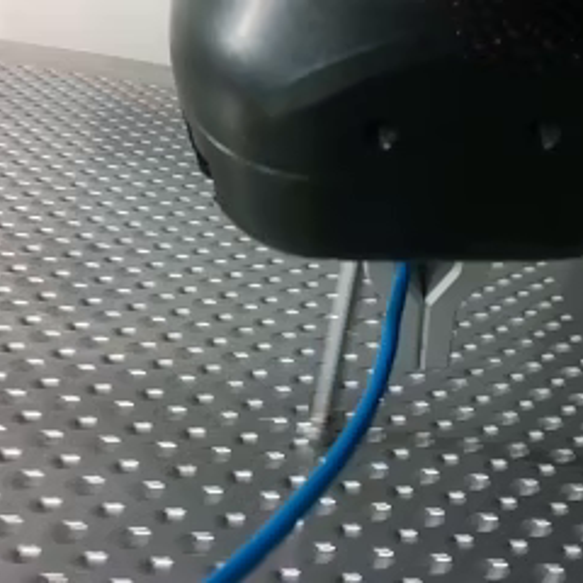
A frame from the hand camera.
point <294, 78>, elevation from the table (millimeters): 176
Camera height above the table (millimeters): 197
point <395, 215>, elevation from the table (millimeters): 163
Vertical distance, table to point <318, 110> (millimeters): 174
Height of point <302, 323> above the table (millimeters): 0
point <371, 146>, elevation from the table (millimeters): 171
